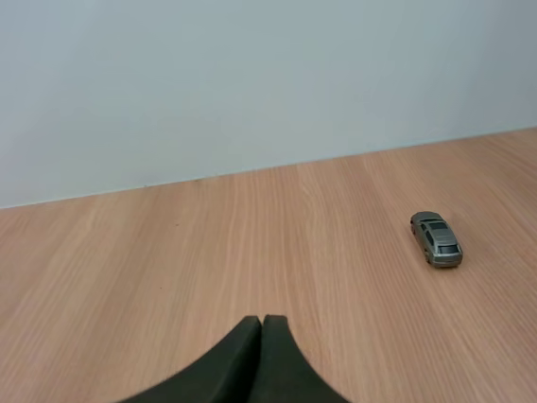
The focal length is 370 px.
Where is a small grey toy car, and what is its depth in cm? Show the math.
Location: (431, 231)
Endpoints: (420, 247), (452, 231)
Span in pixels = sqrt((452 - 420)^2 + (247 - 231)^2) = 36 px
Physical span: about 2.8 cm
Depth = focal length * physical span / span in pixels = 370 * 2.8 / 36 = 28.8 cm
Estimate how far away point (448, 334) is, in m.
0.25
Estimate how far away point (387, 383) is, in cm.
22.5
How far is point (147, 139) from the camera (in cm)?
44.4
